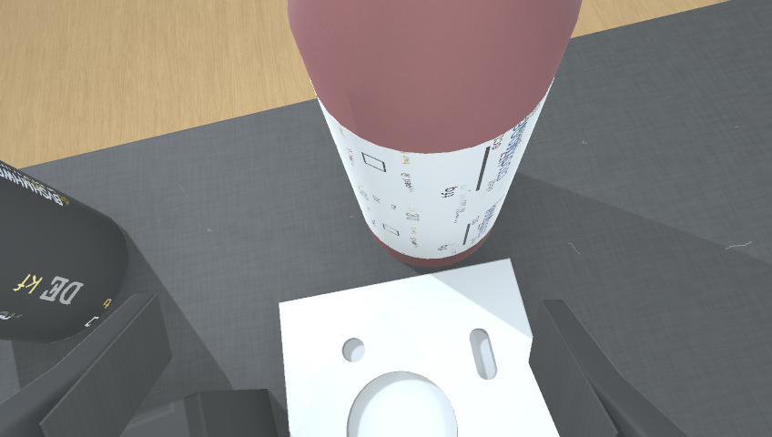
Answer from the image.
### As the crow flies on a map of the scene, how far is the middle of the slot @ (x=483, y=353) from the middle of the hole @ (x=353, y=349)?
About 5.2 cm.

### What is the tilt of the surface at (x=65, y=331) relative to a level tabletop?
About 90 deg.

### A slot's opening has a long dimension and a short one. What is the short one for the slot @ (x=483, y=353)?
About 0.8 cm.

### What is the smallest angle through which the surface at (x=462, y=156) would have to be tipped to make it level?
About 90 deg.

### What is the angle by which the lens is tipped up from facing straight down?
About 22 deg.

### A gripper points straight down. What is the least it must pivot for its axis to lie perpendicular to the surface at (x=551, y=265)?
About 0 deg.

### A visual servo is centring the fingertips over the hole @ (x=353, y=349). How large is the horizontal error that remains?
About 0.8 cm.

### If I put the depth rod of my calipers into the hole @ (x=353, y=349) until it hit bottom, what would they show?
About 0.5 cm.

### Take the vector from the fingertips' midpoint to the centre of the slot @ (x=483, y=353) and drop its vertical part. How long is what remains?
About 4.3 cm.

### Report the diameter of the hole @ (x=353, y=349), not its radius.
About 1.0 cm.

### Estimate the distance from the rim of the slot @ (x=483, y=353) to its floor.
About 0.6 cm.

